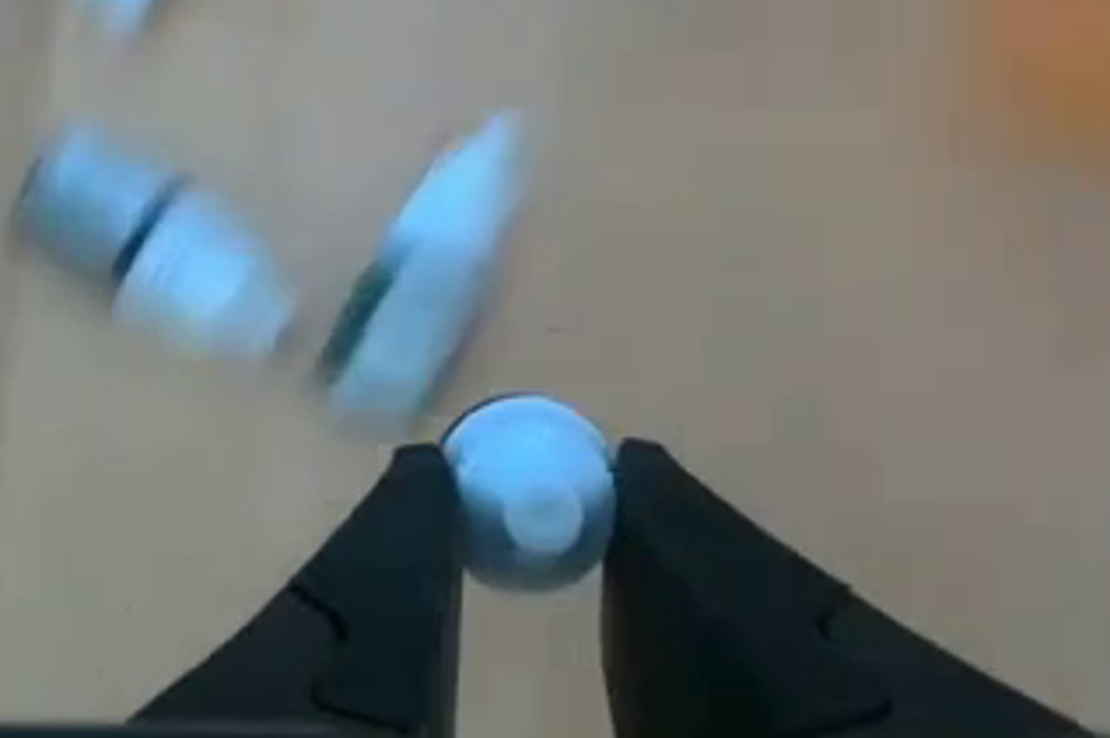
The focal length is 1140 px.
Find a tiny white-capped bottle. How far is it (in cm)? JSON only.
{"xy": [523, 498], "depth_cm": 9.2}
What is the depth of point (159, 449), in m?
0.188
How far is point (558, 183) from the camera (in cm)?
18.8
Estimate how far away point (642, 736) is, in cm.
8.0
